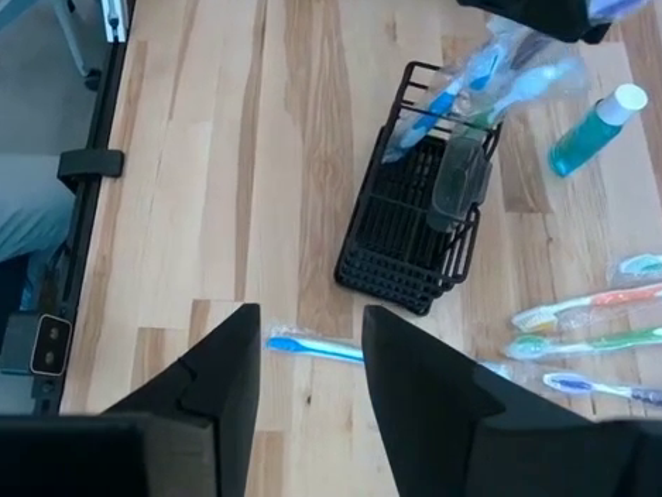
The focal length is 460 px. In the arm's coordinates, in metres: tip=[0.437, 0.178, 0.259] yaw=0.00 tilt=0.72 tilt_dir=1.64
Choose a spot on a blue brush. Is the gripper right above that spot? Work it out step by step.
Blue brush: at (314, 346)
Going straight down, the gripper lands at: (301, 388)
Offset right in the picture ≈ 0.011 m
Offset up in the picture ≈ 0.032 m
Picture right, in the arm's axes = (cos(yaw), sin(yaw)) = (cos(0.00), sin(0.00)) = (1.000, 0.000)
Picture up, in the arm's axes = (-sin(yaw), cos(yaw)) = (0.000, 1.000)
Move = offset right × picture right + offset up × picture up = 0.011 × (1.000, 0.000) + 0.032 × (0.000, 1.000) = (0.011, 0.032) m
Target = tip + move = (0.437, 0.178) + (0.011, 0.032) = (0.448, 0.210) m
Distance to move = √(0.011² + 0.032²) = 0.034 m
Lined up (within 0.02 m)? 0.034 ≥ 0.02, so no
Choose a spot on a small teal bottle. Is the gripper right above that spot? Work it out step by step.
Small teal bottle: at (596, 130)
Going straight down, the gripper lands at: (301, 388)
Offset right in the picture ≈ 0.230 m
Offset up in the picture ≈ 0.186 m
Picture right, in the arm's axes = (cos(yaw), sin(yaw)) = (cos(0.00), sin(0.00)) = (1.000, 0.000)
Picture up, in the arm's axes = (-sin(yaw), cos(yaw)) = (0.000, 1.000)
Move = offset right × picture right + offset up × picture up = 0.230 × (1.000, 0.000) + 0.186 × (0.000, 1.000) = (0.230, 0.186) m
Target = tip + move = (0.437, 0.178) + (0.230, 0.186) = (0.667, 0.364) m
Distance to move = √(0.230² + 0.186²) = 0.296 m
Lined up (within 0.02 m)? 0.296 ≥ 0.02, so no
